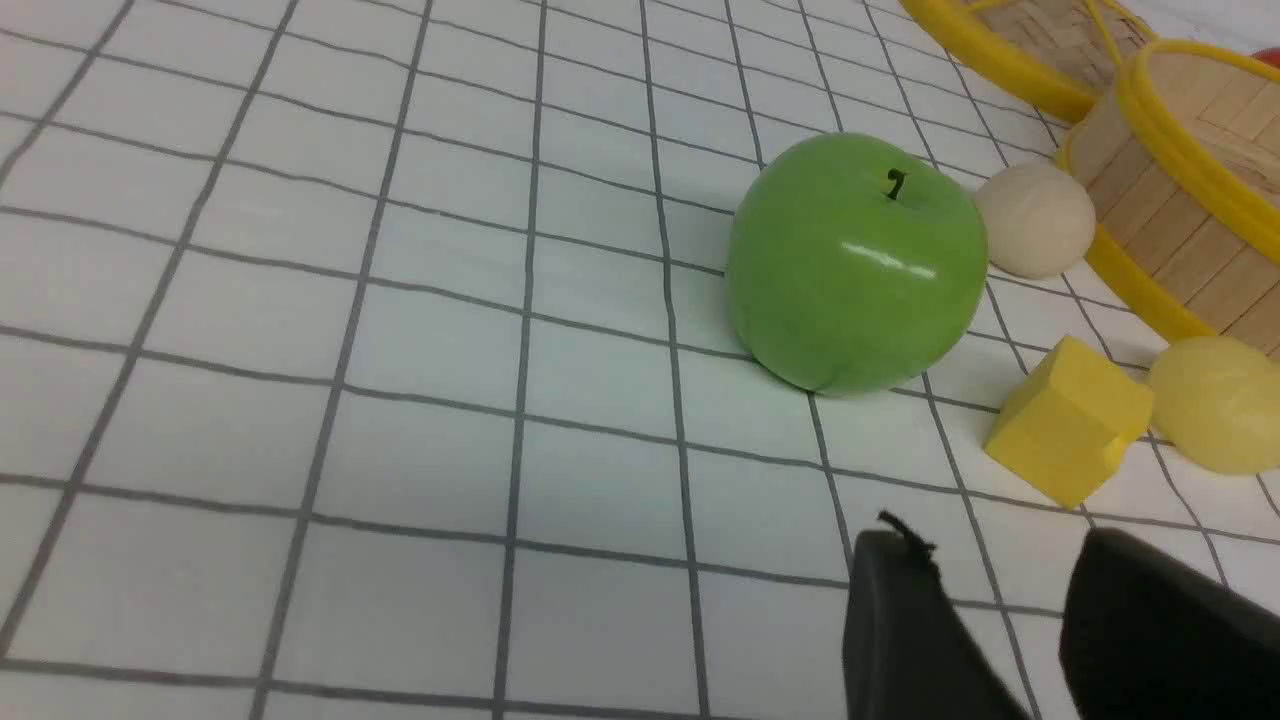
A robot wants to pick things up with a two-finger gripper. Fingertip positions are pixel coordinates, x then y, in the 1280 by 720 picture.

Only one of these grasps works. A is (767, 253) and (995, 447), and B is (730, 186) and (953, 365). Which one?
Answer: B

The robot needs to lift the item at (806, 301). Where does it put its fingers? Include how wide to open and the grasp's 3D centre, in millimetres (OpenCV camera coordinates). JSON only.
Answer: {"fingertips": [[727, 185], [984, 345]], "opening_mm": 90, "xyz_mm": [63, -32, 272]}

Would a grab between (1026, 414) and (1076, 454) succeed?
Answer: No

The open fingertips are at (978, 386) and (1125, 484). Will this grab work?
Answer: Yes

